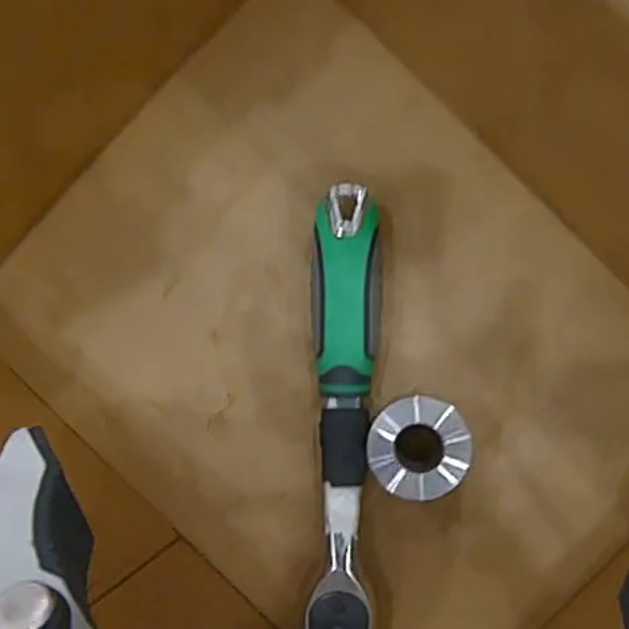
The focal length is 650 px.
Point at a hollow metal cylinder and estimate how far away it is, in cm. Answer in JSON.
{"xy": [416, 443], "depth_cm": 25.1}
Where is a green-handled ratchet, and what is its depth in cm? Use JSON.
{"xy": [345, 226], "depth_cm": 26.8}
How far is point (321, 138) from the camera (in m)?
0.29
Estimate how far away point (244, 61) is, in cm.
28.7
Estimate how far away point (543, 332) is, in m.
0.29
